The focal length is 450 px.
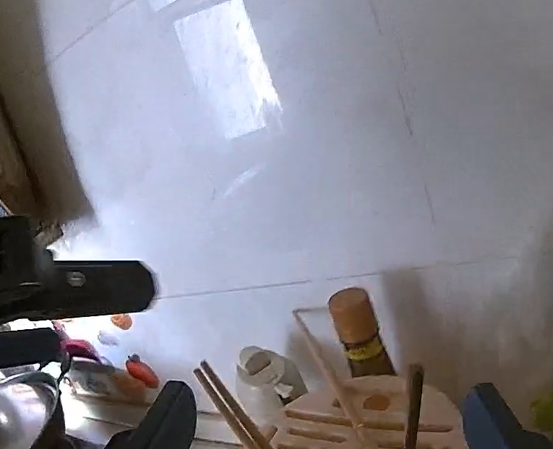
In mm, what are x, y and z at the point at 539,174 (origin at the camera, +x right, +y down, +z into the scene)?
(174, -38, 263)

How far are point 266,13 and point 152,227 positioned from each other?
0.793 ft

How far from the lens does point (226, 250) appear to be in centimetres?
41.4

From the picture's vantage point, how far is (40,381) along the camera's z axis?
0.57 m

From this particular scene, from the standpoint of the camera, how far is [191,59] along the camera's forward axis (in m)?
0.34

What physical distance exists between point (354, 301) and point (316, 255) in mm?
67

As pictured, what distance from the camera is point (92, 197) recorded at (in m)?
0.47

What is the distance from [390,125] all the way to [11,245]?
0.852 feet

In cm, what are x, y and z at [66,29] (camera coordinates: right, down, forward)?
(-21.3, -19.7, 38.2)

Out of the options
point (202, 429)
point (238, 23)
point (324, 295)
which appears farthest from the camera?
point (202, 429)

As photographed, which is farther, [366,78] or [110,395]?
[110,395]

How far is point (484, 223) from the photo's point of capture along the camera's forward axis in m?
0.30

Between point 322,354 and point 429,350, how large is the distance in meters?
0.11

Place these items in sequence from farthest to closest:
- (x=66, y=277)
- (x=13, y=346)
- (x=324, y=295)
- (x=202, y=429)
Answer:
1. (x=202, y=429)
2. (x=324, y=295)
3. (x=13, y=346)
4. (x=66, y=277)

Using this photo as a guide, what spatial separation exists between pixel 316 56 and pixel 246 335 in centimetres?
28.4

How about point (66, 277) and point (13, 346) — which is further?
point (13, 346)

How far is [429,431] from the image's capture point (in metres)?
0.22

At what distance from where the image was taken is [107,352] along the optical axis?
0.60 m

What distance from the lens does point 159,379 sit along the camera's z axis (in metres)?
0.57

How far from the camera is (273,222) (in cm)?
37.7

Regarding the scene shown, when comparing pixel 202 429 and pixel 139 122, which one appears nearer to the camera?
pixel 139 122

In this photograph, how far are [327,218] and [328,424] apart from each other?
0.526 ft

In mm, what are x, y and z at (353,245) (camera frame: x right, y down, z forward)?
(61, 16, 353)
